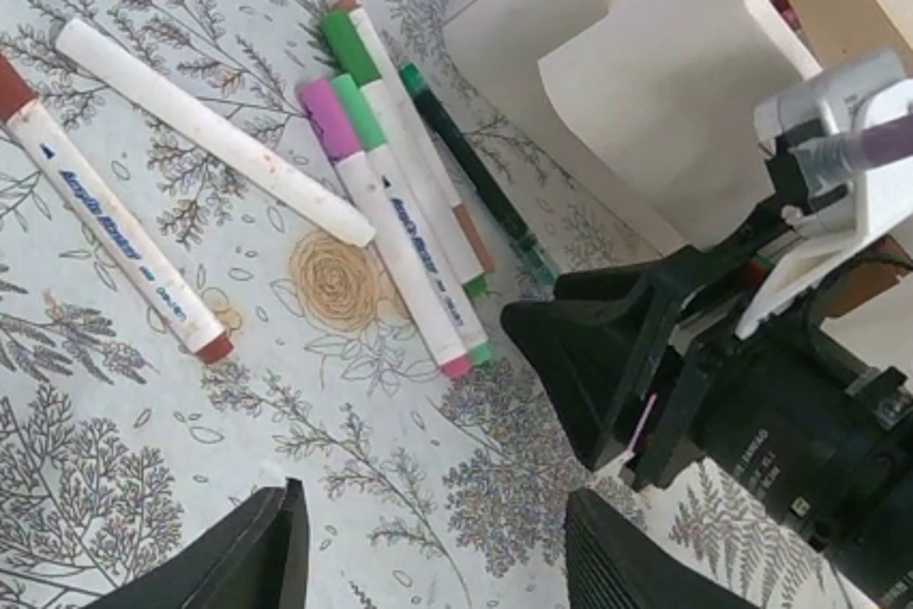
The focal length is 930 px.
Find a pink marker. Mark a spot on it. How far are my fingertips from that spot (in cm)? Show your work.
Where the fingertips would meet: at (430, 497), depth ≈ 14.9 cm
Pink marker: at (322, 104), depth ≈ 34.3 cm
Ahead = object depth - fingertip depth = 34.3 - 14.9 = 19.4 cm
Right of the fingertips ≈ -4.3 cm
Down from the fingertips ≈ -12.2 cm
Straight-line distance = √(ahead² + right² + down²) = √(19.4² + (-4.3)² + (-12.2)²) = 23.3 cm
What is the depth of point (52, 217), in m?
0.272
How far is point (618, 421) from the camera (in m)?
0.327
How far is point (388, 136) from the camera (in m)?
0.360
